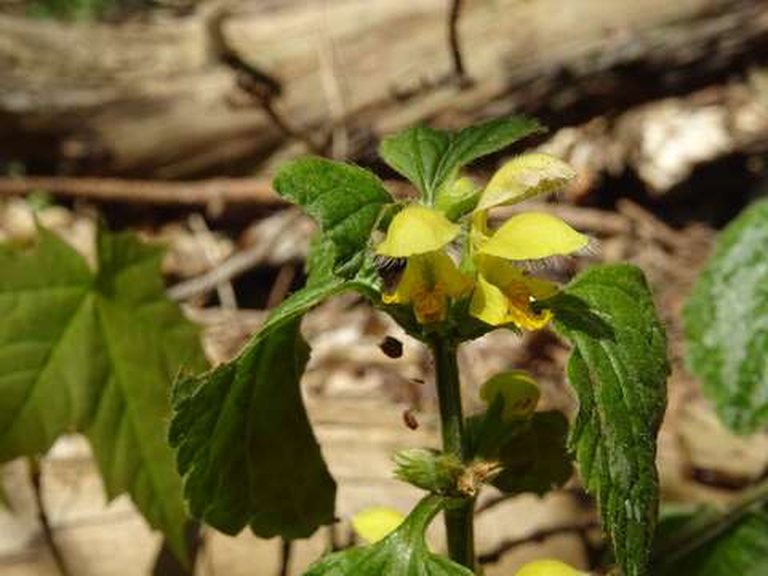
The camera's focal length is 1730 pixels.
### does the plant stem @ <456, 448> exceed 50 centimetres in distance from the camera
no

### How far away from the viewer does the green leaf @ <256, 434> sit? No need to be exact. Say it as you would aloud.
twenty-one centimetres

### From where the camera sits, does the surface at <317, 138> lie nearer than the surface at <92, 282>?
no

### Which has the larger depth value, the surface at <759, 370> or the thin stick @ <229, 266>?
the thin stick @ <229, 266>

